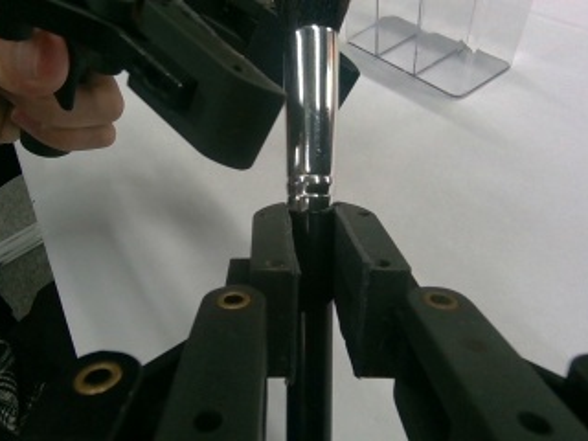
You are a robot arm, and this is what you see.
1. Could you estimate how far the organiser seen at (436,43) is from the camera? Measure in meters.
0.274 meters
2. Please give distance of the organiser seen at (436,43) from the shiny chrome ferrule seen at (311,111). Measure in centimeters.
22.8 centimeters
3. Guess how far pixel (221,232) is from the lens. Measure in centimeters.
24.8 centimeters
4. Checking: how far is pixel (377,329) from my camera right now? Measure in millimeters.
75 millimeters
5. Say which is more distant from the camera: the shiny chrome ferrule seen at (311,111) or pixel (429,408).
The shiny chrome ferrule seen at (311,111)
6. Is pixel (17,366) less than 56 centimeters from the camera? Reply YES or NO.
YES
